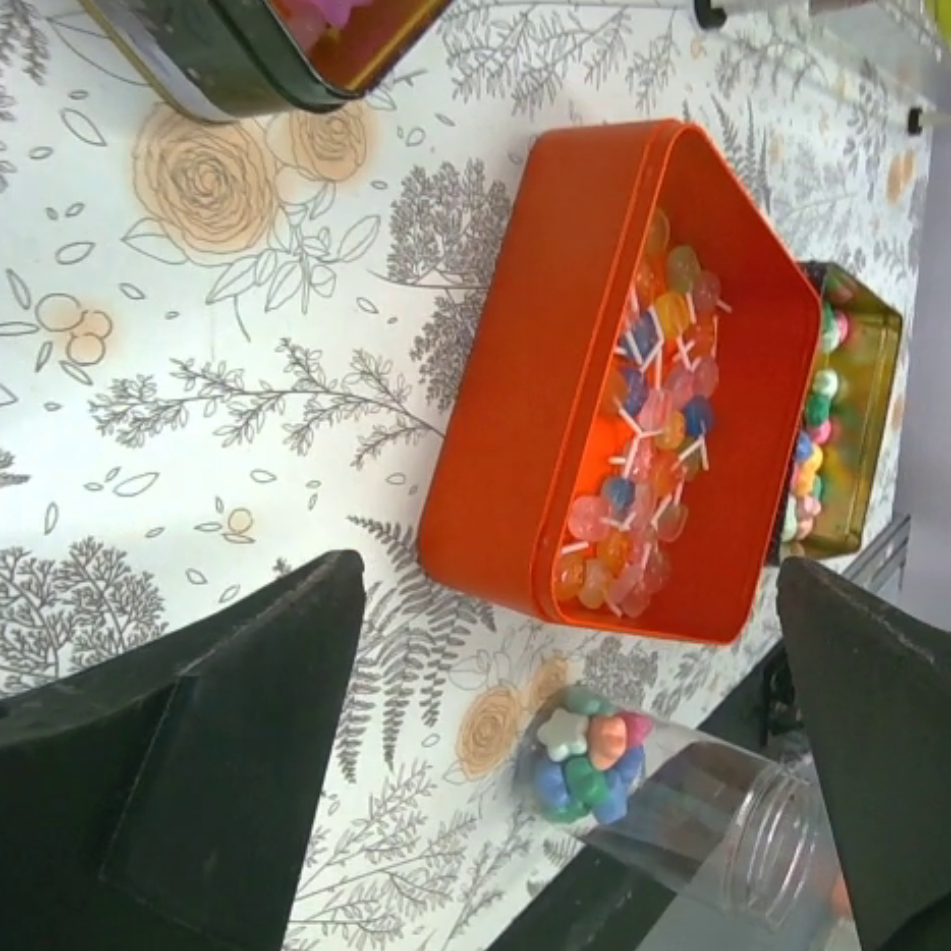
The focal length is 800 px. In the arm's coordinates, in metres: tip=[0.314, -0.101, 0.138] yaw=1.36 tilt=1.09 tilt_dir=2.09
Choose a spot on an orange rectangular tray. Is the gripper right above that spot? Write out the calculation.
Orange rectangular tray: pixel (532, 442)
Spot straight below the gripper: (206, 478)
Gap right in the image ≈ 0.091 m
Gap up in the image ≈ -0.001 m
Image right, in the arm's axes = (cos(yaw), sin(yaw)) = (cos(1.36), sin(1.36)) = (0.209, 0.978)
Image up, in the arm's axes = (-sin(yaw), cos(yaw)) = (-0.978, 0.209)
Move = gap right × image right + gap up × image up = 0.091 × (0.209, 0.978) + (-0.001) × (-0.978, 0.209) = (0.020, 0.089) m
New position = tip + move = (0.314, -0.101) + (0.020, 0.089) = (0.334, -0.012) m
Distance to move = √(0.020² + 0.089²) = 0.091 m
Lined up (within 0.02 m)? 0.091 ≥ 0.02, so no
